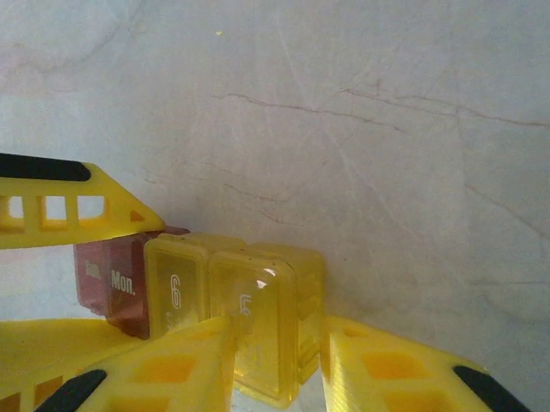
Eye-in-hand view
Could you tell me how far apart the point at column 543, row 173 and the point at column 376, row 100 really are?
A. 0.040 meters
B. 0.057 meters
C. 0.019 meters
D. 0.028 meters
A.
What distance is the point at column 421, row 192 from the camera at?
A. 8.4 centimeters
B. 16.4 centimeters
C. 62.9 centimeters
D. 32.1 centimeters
A.
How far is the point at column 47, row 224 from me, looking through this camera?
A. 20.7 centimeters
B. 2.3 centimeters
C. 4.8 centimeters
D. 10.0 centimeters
D.
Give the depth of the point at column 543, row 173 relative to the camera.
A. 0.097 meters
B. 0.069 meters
B.
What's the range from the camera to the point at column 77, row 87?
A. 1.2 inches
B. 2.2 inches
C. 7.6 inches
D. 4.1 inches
C.
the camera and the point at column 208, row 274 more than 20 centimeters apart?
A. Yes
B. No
B.
